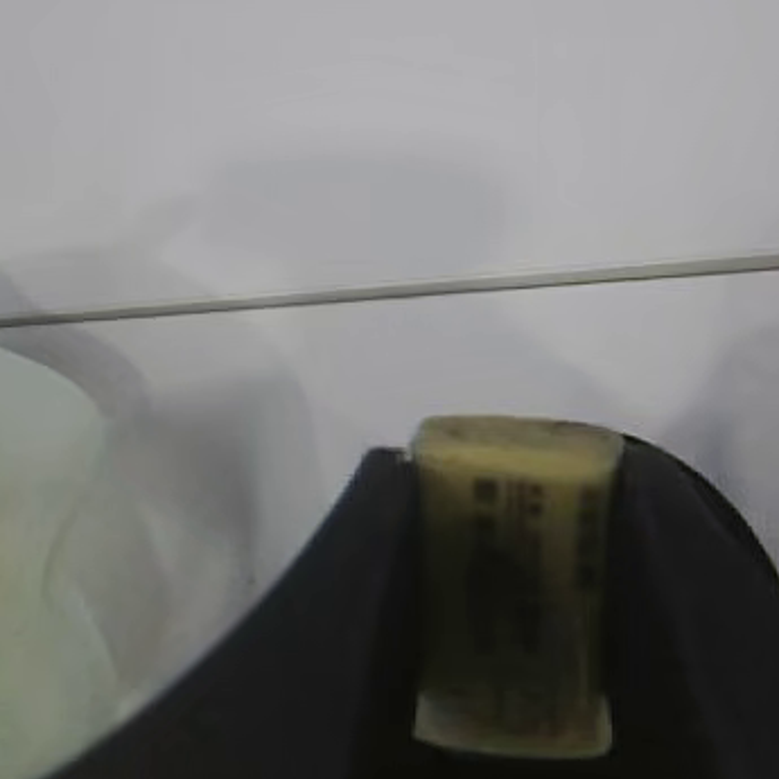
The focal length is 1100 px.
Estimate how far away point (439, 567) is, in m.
0.11
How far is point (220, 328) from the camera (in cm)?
33.9
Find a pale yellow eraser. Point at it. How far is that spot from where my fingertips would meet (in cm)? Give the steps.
Where the fingertips would meet: at (508, 480), depth ~ 12.1 cm
Pale yellow eraser: at (515, 585), depth ~ 10.7 cm
Ahead = object depth - fingertip depth = 10.7 - 12.1 = -1.4 cm
Right of the fingertips ~ 0.1 cm
Down from the fingertips ~ 0.7 cm
Total distance = sqrt(ahead**2 + right**2 + down**2) = sqrt((-1.4)**2 + 0.1**2 + 0.7**2) = 1.6 cm
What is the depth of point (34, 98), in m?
0.40
